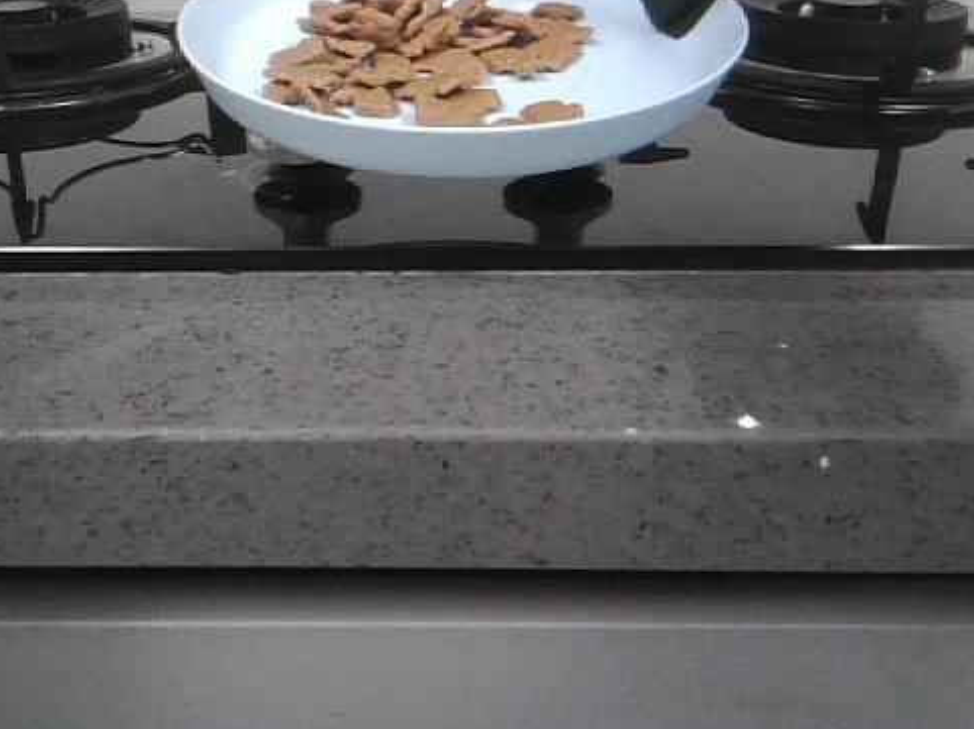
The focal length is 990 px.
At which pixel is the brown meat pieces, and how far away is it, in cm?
(425, 55), 32.8 cm
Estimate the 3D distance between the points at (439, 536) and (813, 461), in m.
0.090
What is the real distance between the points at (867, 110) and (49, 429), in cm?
37.1
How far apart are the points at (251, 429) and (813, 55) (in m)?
0.362
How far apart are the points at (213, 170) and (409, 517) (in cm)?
63.8
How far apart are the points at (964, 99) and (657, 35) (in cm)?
18.2
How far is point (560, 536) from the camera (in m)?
0.242
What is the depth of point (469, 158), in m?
0.261
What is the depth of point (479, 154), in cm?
25.9
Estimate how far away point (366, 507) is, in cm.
24.0
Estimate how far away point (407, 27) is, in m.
0.334
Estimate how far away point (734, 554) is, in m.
0.243
